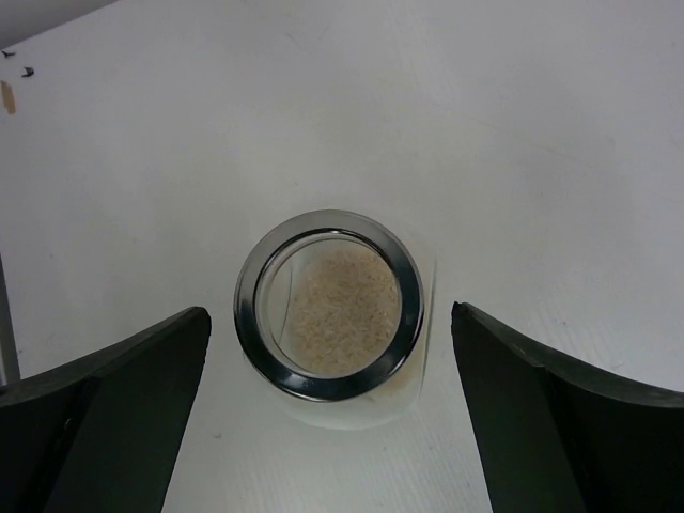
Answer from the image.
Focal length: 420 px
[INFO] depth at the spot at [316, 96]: 28.3 cm
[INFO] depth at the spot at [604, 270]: 23.5 cm
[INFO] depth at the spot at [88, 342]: 26.7 cm
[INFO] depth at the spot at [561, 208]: 24.6 cm
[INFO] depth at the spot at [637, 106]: 25.3 cm
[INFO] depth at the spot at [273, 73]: 29.1 cm
